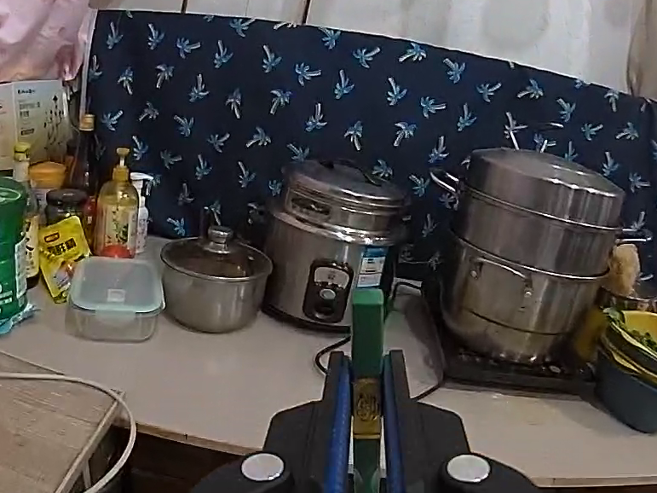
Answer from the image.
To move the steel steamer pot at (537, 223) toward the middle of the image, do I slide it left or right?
Left
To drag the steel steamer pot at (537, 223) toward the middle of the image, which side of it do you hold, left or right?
Left
